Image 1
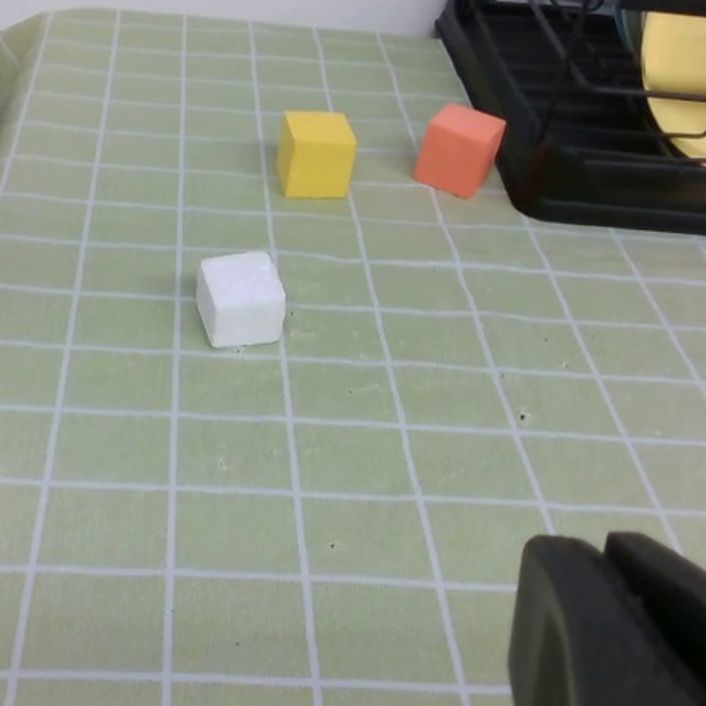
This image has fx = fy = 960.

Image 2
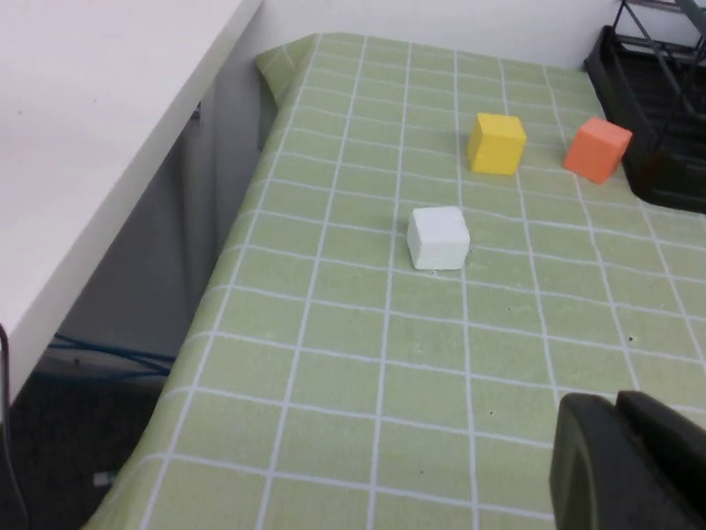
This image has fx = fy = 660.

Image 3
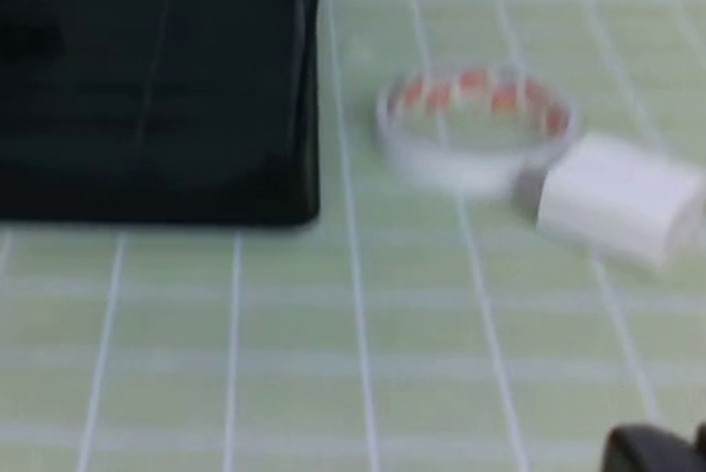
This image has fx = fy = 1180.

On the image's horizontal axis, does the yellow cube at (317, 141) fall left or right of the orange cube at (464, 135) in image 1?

left

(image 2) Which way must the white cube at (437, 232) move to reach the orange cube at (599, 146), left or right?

right

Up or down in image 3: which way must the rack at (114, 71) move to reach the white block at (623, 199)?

down

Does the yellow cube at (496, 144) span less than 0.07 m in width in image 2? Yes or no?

yes

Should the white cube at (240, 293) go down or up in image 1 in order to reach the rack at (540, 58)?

up

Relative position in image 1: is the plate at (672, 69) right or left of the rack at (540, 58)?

right

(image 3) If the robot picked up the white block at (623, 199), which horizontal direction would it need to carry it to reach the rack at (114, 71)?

left

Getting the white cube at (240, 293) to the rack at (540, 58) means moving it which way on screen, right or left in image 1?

right

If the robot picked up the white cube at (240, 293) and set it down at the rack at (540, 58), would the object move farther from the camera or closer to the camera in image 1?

farther

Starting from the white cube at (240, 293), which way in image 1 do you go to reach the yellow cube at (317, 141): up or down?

up

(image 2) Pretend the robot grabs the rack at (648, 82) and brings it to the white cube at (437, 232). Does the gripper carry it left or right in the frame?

left

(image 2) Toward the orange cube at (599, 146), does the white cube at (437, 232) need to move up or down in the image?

up

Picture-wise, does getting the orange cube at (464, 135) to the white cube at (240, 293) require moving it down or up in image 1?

down

